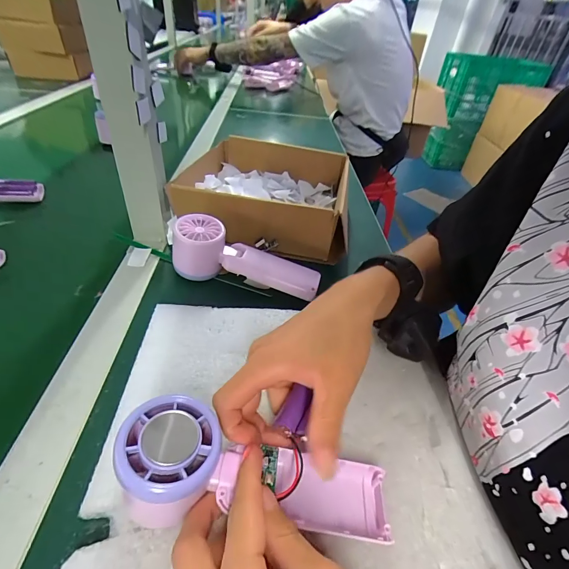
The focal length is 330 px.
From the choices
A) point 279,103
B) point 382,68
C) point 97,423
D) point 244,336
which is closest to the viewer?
point 97,423

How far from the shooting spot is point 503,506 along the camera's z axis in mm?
201

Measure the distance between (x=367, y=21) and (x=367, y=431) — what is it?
1.244 meters

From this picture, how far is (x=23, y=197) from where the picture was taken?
46.8 cm

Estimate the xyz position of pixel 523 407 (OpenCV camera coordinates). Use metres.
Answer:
(0.140, 0.072, 0.196)

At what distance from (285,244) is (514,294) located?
10.14 inches

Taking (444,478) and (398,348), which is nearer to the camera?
(444,478)

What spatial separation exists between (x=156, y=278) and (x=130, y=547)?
0.251 meters

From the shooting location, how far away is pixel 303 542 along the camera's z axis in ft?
0.527

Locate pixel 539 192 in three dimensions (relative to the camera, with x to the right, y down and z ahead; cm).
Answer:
(15.2, -5.5, 19.9)

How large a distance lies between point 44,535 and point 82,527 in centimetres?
2.0

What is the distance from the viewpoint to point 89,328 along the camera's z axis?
305 mm

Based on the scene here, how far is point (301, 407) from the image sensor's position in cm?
22.5

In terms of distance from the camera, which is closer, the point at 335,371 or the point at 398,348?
the point at 335,371

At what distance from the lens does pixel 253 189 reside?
51.7 cm

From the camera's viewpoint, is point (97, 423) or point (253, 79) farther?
point (253, 79)

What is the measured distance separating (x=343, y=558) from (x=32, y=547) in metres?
0.181

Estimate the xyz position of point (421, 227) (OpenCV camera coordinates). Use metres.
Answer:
(0.976, -0.403, 2.380)

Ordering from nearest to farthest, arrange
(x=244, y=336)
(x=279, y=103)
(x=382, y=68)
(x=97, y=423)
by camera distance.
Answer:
(x=97, y=423) → (x=244, y=336) → (x=382, y=68) → (x=279, y=103)

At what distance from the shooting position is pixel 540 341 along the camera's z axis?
19.7 cm

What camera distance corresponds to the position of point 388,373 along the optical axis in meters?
0.298

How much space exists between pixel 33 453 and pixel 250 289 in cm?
22.8

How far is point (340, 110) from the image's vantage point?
4.188 feet
